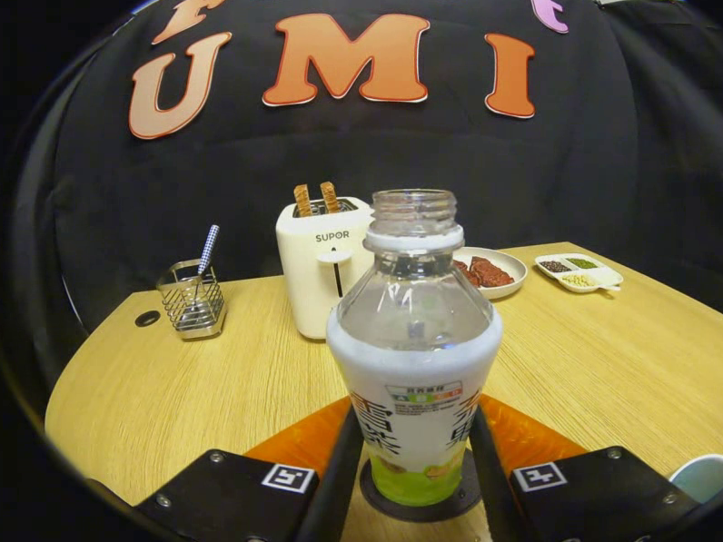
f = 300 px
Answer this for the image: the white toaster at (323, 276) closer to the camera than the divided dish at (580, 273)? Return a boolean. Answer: true
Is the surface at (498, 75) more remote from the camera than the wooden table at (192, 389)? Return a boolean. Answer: true
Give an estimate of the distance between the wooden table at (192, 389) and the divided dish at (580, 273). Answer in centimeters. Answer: about 64.1 centimeters
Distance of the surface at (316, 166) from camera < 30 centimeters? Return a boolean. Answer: false
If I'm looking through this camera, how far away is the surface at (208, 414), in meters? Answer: about 0.242 meters
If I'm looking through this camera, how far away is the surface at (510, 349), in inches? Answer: about 12.3 inches
